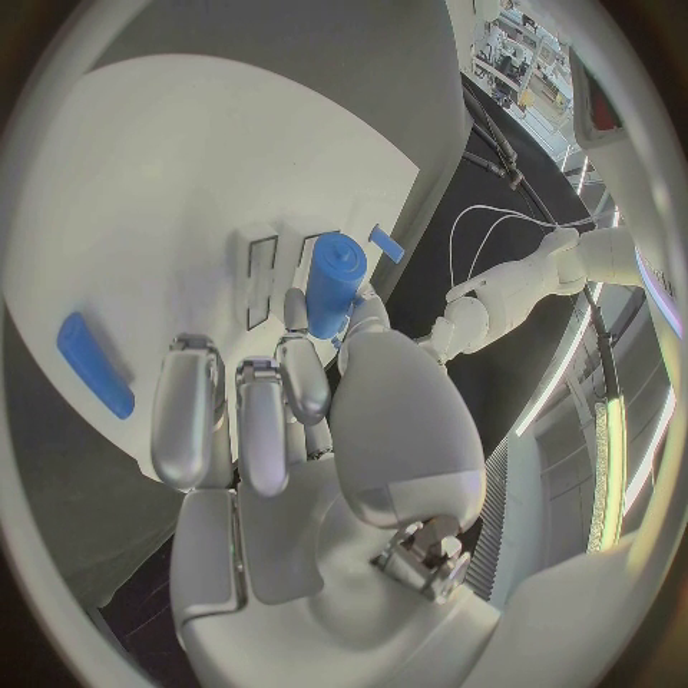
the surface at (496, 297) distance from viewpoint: 0.29 m
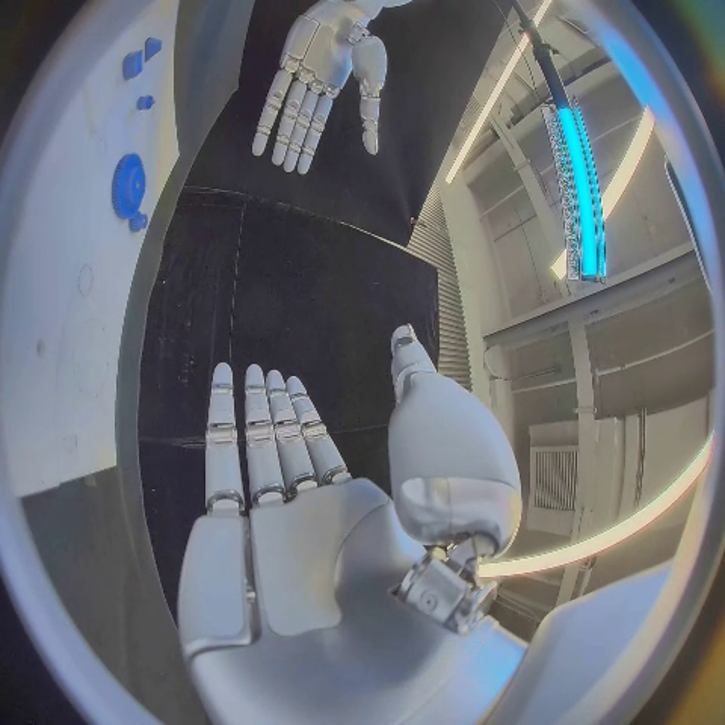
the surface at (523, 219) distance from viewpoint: 1.62 m
